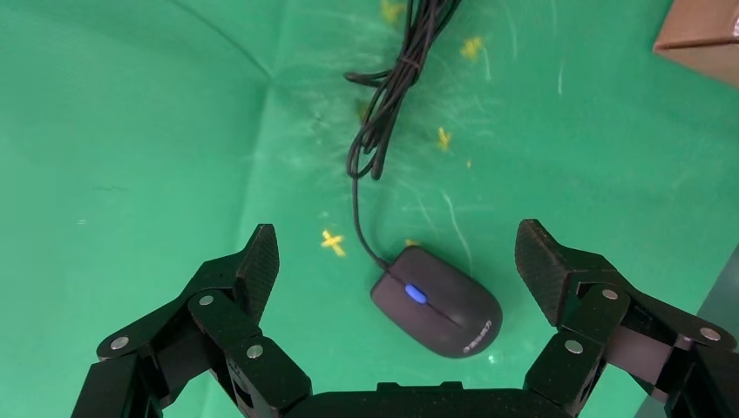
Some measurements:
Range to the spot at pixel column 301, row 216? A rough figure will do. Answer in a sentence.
It's roughly 248 mm from the lens.
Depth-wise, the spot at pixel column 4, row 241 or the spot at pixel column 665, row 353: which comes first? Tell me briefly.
The spot at pixel column 665, row 353.
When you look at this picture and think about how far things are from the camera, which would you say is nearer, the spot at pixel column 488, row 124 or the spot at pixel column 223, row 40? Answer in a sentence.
The spot at pixel column 223, row 40 is closer to the camera.
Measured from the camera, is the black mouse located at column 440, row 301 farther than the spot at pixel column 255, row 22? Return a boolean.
True
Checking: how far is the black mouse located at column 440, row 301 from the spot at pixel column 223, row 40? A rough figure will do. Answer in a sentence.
It's about 213 mm.
